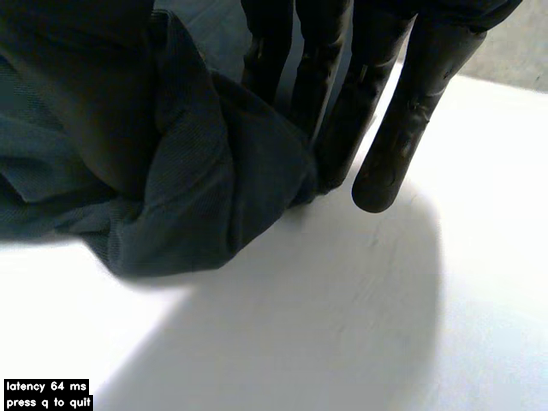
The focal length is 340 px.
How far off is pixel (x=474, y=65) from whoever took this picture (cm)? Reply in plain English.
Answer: Estimated at 54.4 cm.
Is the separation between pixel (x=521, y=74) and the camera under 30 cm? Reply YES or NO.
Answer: NO
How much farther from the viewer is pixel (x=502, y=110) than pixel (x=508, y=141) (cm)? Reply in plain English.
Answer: I'd say 10.1 cm.
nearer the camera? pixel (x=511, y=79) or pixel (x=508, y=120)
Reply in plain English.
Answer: Pixel (x=508, y=120) is nearer the lens.
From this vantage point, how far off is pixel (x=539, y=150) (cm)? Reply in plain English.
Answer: Maybe 23.5 cm.
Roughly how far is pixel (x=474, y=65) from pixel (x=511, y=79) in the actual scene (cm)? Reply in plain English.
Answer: I'd say 5.9 cm.
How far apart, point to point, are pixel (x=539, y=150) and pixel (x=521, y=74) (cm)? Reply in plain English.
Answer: My estimate is 39.0 cm.
